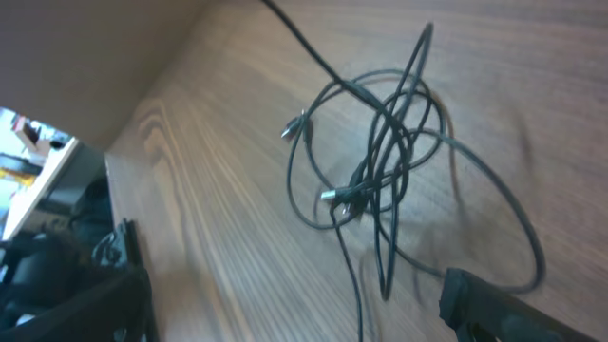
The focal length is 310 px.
The range from the camera to pixel (584, 183) is 19.1 cm.
Looking through the camera, pixel (470, 307) is about 8.1 cm away.
Measured from the camera, pixel (96, 107) is 80.4 cm away.
The range from the camera to pixel (355, 195) is 28.5 cm.
The distance from the camera to pixel (376, 269) is 25.1 cm.
